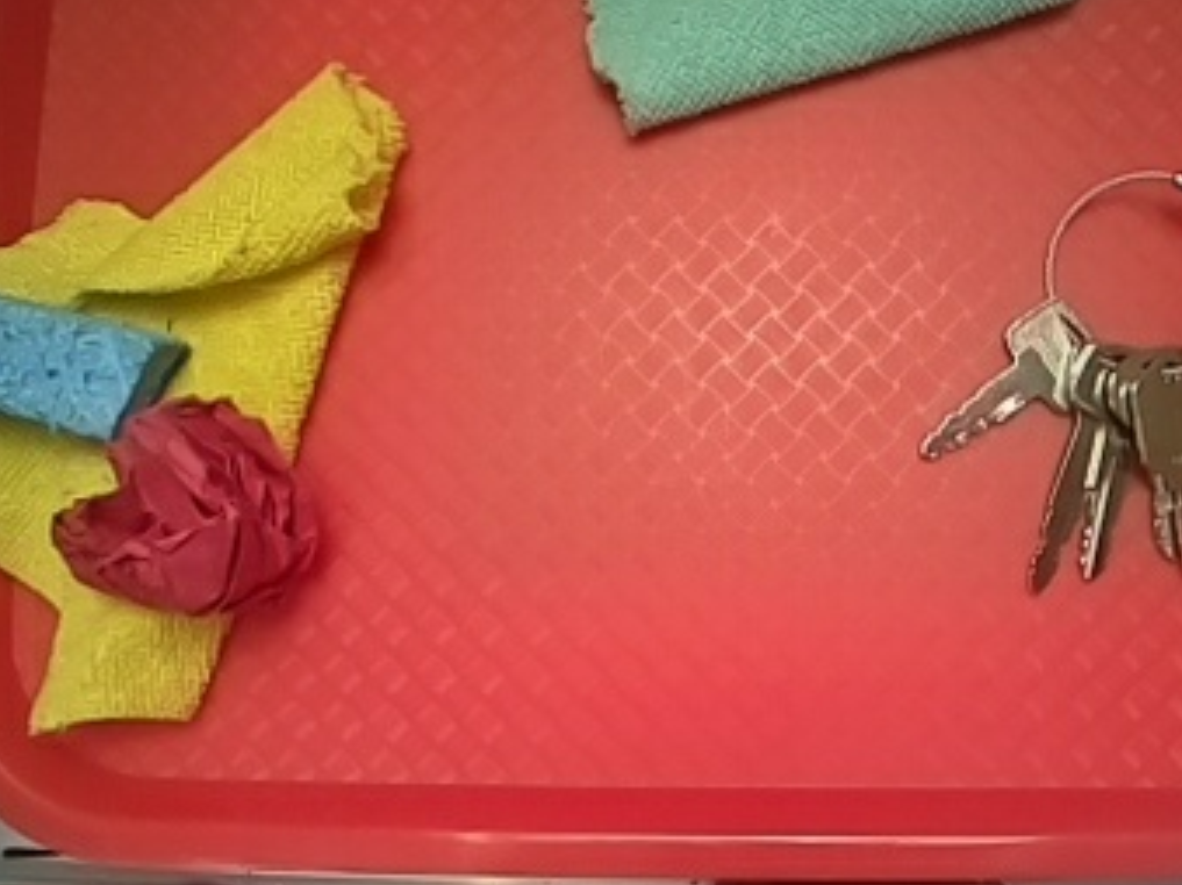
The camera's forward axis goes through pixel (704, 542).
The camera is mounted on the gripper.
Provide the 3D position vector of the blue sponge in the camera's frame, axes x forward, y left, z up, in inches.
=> 10.0, 6.2, 1.8
